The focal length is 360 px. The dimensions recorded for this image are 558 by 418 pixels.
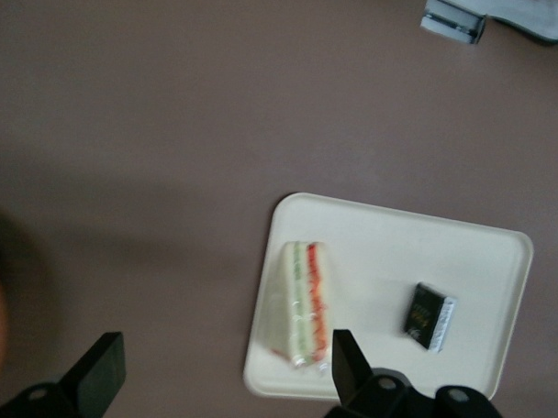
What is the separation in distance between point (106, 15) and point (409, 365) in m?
0.578

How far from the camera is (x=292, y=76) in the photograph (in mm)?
424

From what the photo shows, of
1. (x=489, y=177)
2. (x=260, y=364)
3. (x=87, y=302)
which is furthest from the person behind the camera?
(x=489, y=177)

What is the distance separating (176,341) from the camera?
0.435 meters

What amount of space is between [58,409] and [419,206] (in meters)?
0.458

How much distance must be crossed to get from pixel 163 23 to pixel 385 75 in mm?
267

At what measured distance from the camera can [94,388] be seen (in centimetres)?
11.6

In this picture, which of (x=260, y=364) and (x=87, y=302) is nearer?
(x=87, y=302)

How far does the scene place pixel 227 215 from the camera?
42.9 cm

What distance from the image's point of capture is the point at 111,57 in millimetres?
387

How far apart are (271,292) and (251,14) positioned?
33.1cm

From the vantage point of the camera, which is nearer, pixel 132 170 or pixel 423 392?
pixel 132 170

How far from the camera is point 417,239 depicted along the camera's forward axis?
1.564 ft

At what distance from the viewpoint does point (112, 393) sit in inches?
5.18

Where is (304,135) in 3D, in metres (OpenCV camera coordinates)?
(0.031, -0.090, 0.435)

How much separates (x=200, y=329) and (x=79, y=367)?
0.342 m

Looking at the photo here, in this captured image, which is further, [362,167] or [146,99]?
[362,167]

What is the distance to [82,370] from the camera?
11.2 centimetres

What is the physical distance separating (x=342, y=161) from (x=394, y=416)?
14.85 inches

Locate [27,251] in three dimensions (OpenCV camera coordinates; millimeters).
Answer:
(-280, 48, 392)

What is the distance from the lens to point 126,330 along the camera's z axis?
0.422 m

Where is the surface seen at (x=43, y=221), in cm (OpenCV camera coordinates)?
(-26.2, 1.4, 39.2)

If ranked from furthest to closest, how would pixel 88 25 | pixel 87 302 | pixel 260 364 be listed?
pixel 260 364, pixel 87 302, pixel 88 25
